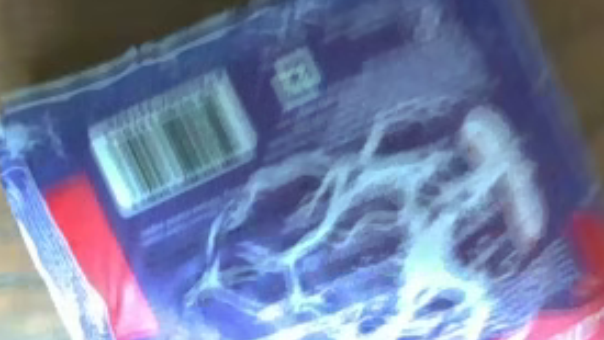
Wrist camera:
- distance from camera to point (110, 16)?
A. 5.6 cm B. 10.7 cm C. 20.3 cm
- C
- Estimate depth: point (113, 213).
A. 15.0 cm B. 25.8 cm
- A
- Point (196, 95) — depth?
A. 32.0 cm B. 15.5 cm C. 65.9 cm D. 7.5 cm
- B
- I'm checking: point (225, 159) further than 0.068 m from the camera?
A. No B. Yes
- B
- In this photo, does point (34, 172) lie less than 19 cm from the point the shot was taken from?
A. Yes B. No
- A
